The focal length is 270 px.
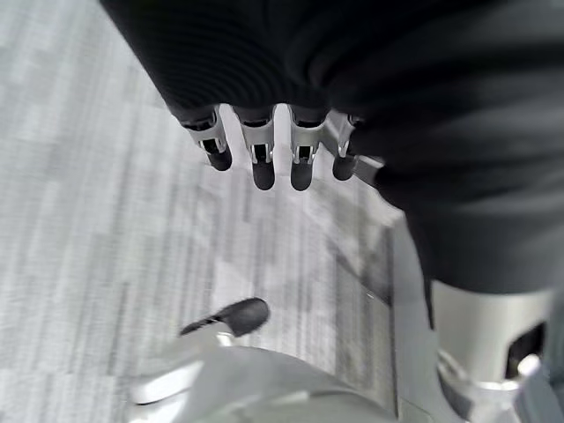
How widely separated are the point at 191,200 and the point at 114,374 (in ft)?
1.083

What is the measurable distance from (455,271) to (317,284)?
0.496m

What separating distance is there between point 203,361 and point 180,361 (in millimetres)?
34

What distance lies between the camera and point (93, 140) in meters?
0.545

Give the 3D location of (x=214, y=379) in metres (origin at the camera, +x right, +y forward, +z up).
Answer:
(-0.068, 0.252, -0.140)

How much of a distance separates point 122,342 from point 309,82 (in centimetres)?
55.5

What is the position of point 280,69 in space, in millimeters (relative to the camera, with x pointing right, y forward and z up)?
(-2, 69, 39)

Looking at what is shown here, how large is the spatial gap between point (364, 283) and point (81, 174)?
59.2 cm

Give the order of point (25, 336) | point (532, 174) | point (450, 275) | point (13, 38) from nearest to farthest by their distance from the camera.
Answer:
point (532, 174) < point (450, 275) < point (25, 336) < point (13, 38)

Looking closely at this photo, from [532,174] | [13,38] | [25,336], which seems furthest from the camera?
[13,38]

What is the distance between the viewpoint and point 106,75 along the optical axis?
58.0 cm

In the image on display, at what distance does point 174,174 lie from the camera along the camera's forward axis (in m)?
0.559

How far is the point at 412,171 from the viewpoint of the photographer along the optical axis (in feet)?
0.205

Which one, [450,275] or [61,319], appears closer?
[450,275]

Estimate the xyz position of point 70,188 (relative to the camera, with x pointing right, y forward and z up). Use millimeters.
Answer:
(-409, 514, 72)

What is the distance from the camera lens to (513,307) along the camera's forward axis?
0.062 metres

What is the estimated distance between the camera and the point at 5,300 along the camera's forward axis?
45.4 cm

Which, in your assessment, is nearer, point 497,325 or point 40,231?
point 497,325

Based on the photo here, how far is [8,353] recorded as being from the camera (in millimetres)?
440

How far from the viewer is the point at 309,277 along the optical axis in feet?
1.819

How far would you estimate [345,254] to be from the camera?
57.6 cm

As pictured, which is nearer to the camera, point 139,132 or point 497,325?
point 497,325

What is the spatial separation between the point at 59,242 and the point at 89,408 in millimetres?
283
